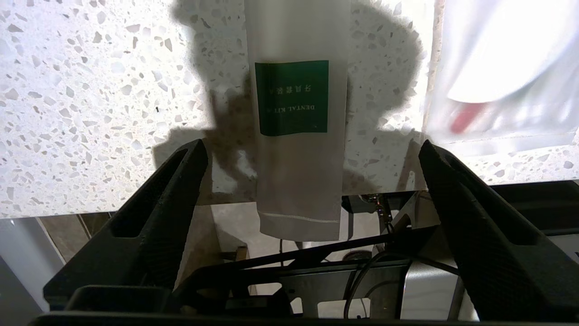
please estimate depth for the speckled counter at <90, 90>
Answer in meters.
The depth is 0.122 meters.
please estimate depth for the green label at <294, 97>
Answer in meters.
The depth is 0.113 meters.
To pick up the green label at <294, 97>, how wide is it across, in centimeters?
Close to 2.7 centimeters.
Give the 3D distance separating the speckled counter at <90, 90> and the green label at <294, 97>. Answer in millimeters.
85 millimeters or so.
